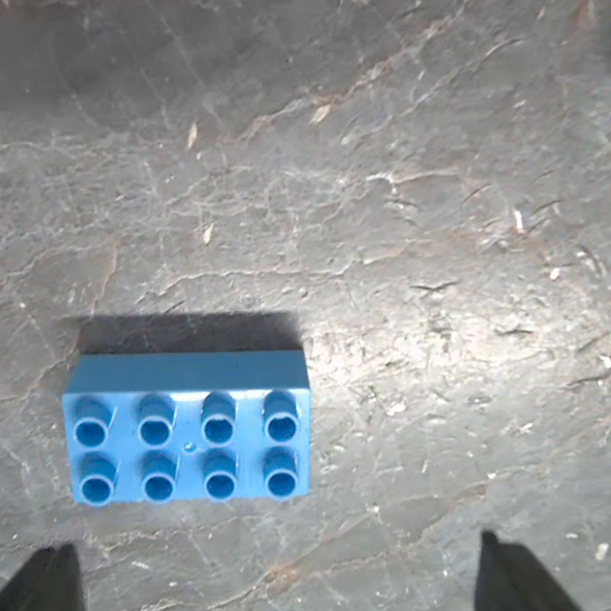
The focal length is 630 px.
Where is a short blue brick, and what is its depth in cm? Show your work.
Location: (182, 426)
Edges: (66, 430), (310, 425)
Size in pixels = sqrt((310 - 66)^2 + (430 - 425)^2) = 244 px
Actual size ≈ 6.2 cm
Depth = focal length * actual size / size in pixels = 630 * 6.2 / 244 = 16.0 cm
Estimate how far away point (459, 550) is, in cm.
20.4
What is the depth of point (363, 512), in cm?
19.7
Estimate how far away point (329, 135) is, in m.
0.161
